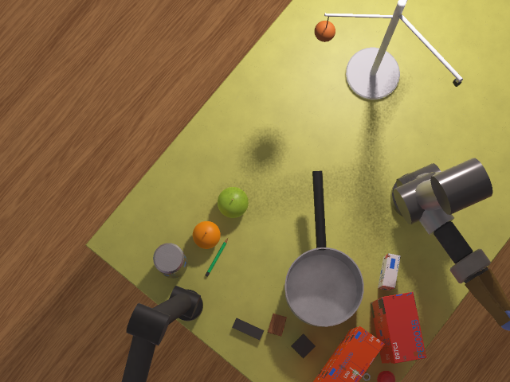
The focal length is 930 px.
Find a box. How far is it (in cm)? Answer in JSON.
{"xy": [398, 328], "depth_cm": 188.1}
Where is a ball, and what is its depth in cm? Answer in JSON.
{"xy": [324, 32], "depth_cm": 185.4}
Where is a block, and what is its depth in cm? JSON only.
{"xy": [248, 329], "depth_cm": 206.3}
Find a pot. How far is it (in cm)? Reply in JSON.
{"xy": [323, 276], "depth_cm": 209.4}
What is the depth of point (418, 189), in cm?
182.3
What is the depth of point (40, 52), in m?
3.000
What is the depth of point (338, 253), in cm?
203.3
